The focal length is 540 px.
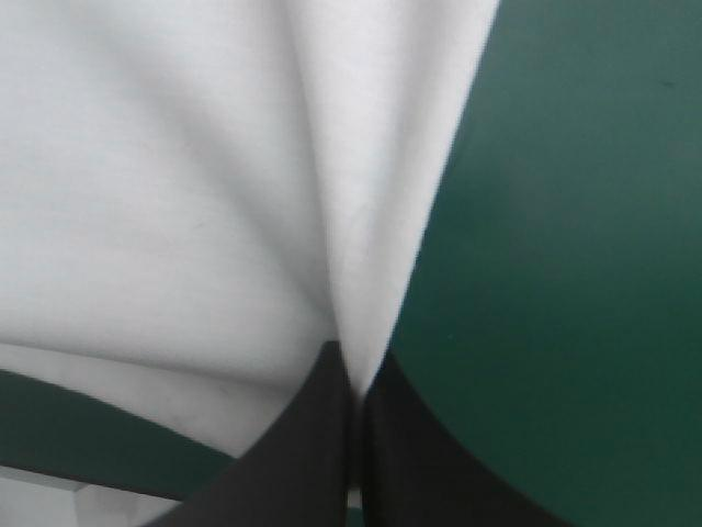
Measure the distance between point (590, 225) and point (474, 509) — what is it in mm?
129

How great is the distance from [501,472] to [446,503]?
0.152 metres

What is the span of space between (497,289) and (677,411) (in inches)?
3.18

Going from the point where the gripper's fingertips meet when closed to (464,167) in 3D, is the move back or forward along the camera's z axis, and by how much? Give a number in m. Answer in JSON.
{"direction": "forward", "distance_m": 0.043}

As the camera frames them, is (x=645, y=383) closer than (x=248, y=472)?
No

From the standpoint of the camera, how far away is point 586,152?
0.536 feet

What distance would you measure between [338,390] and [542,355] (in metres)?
0.112

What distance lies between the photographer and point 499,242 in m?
0.172

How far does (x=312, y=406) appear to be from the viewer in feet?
0.293

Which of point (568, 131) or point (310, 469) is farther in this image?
point (568, 131)

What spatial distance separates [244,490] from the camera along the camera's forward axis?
0.066 metres

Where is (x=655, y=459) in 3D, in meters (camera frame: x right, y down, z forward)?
(0.110, 0.080, 0.197)

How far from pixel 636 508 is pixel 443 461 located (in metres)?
0.175

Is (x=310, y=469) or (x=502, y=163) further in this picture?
(x=502, y=163)

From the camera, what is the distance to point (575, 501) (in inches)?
7.98

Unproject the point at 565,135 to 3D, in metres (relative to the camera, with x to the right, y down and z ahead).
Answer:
(0.064, -0.030, 0.162)

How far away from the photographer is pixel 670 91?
15.8 cm

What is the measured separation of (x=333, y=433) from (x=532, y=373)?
0.407 feet

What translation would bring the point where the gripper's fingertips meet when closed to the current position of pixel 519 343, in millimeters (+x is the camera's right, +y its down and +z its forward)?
(56, 3, 60)

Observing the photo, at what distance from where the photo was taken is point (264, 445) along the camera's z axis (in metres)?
0.078

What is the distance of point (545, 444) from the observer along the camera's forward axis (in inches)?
7.68

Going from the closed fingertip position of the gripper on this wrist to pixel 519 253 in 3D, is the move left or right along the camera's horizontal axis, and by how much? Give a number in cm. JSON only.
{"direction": "right", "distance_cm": 5.3}

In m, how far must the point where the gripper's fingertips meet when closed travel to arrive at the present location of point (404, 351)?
0.064

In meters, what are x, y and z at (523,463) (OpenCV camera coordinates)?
(0.063, 0.081, 0.197)

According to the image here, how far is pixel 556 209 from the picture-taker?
169 mm
